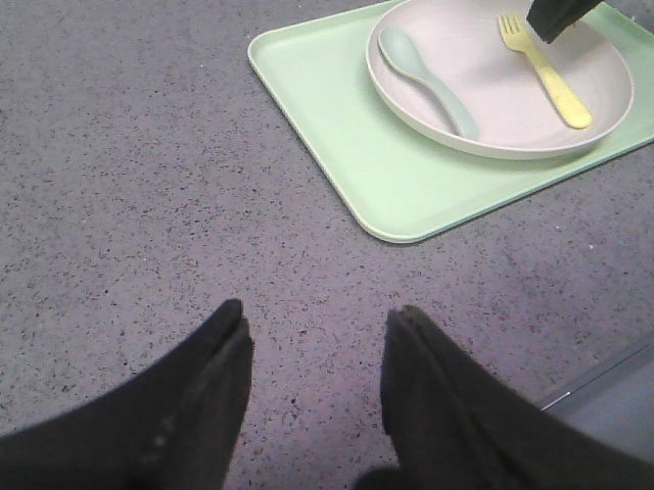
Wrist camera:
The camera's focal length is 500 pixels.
Which is the closer of the two, point 398,355 or point 497,320?
point 398,355
what depth is point 19,353 at
approximately 0.294 m
I'm wondering how far point 497,320 is from point 415,260.
approximately 0.063 m
Let me know the depth of point 306,371.
approximately 0.292 m
Compute the depth of point 415,260 in camera coordinates.
approximately 0.341 m
In three-dimensional space, how far apart are point 141,333 and point 398,355?
approximately 0.235 m
